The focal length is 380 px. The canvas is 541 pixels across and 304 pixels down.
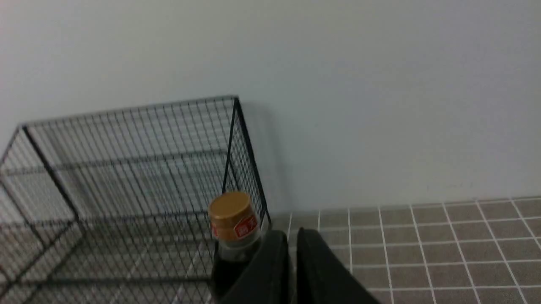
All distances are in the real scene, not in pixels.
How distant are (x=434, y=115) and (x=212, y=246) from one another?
38.9 centimetres

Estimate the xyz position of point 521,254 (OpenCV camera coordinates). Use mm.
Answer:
(313, 123, 496)

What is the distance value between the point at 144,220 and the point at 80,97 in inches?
9.62

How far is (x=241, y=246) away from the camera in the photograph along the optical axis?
275 mm

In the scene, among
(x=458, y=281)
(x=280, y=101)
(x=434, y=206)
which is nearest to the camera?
(x=458, y=281)

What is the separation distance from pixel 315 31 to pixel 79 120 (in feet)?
1.27

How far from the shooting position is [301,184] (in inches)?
24.52

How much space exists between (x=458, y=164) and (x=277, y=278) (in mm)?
550

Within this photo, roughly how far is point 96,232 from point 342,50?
549 mm

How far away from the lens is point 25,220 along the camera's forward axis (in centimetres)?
72.5

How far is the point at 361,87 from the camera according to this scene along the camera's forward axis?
0.52m

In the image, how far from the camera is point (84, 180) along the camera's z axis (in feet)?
2.19

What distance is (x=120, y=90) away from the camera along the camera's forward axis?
1.859 ft

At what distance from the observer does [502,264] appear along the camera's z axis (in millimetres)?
487

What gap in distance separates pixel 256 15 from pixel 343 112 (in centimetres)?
17.7

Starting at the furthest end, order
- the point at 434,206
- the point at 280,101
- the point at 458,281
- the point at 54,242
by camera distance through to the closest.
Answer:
the point at 54,242 > the point at 434,206 > the point at 280,101 > the point at 458,281

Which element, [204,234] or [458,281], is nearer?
[458,281]

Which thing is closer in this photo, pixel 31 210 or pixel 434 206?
pixel 434 206

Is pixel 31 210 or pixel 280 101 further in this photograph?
pixel 31 210

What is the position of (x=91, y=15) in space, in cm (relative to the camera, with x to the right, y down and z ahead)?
(-24.9, -19.1, 51.3)

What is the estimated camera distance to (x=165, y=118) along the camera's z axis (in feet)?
1.91

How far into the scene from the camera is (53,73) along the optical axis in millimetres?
564

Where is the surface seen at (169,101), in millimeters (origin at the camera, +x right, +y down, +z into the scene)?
(-161, -85, 567)
